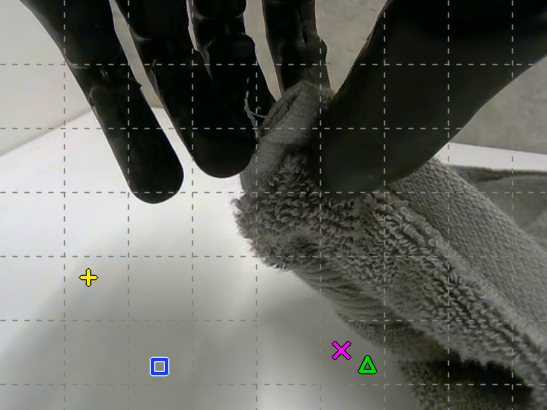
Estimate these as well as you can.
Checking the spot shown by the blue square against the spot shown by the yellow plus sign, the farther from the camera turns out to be the spot shown by the yellow plus sign.
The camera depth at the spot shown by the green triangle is 0.215 m.
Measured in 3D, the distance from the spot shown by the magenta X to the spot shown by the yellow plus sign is 0.162 m.
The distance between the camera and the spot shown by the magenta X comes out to 0.223 m.
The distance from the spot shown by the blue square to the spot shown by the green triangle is 0.107 m.
